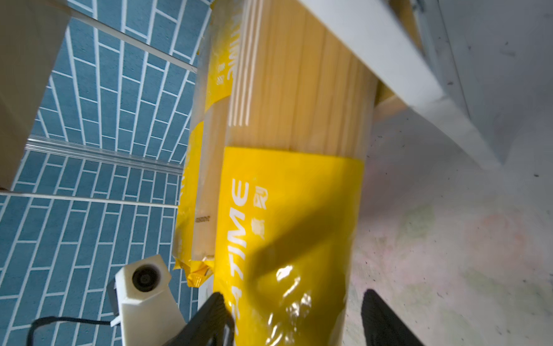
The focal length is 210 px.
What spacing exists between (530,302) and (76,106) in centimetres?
87.6

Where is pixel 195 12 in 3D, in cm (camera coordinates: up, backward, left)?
(28.0, -41.5, 14.9)

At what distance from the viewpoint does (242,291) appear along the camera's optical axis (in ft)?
0.292

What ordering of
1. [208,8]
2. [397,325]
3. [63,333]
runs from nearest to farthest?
[397,325], [208,8], [63,333]

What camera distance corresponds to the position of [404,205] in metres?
0.223

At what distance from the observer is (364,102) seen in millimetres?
80

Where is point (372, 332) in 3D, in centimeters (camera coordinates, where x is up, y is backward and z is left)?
(-5.7, -7.6, -3.6)

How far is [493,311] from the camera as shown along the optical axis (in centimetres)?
15.2

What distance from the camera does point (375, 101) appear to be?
0.290 ft

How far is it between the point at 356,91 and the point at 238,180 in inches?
2.32

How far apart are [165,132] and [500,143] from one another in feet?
2.566

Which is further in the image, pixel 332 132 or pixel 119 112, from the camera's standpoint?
pixel 119 112

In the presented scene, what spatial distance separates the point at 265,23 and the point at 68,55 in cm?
59.8

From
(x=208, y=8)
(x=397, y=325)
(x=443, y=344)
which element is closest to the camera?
(x=397, y=325)

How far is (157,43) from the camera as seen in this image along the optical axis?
0.463 metres

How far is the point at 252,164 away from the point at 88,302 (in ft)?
2.675

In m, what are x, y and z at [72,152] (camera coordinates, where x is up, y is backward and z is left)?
(0.059, -0.724, 0.650)

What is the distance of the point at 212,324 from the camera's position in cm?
7.9

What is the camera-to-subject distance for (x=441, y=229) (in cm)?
19.2

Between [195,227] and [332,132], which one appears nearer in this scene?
[332,132]

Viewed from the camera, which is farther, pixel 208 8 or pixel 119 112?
pixel 119 112

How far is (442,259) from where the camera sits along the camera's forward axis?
0.610ft

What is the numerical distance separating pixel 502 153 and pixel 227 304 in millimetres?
235
